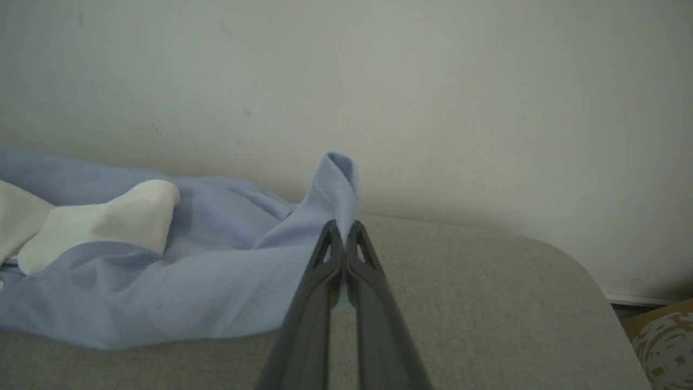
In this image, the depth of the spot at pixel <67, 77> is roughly 0.289 meters.
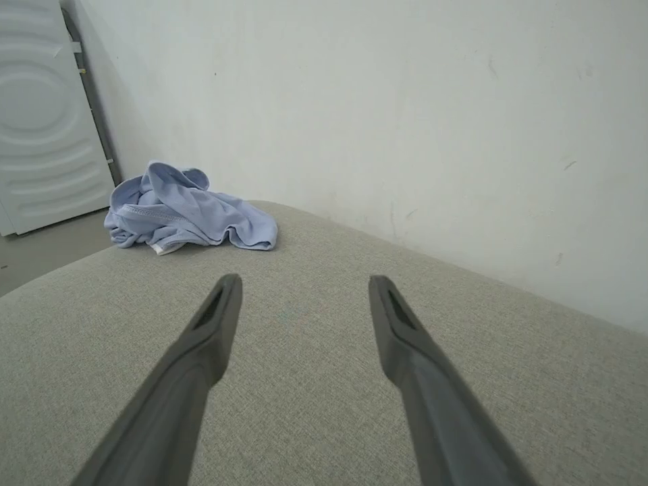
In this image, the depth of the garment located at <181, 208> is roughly 0.435 meters.
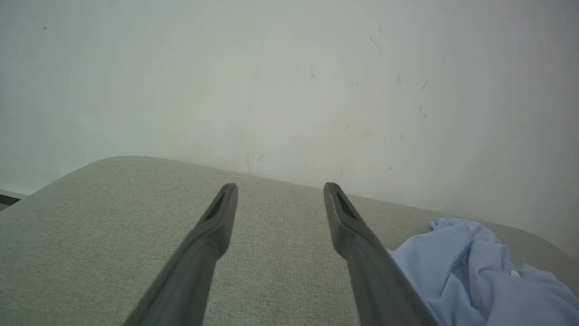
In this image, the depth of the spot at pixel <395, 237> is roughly 0.358 meters.
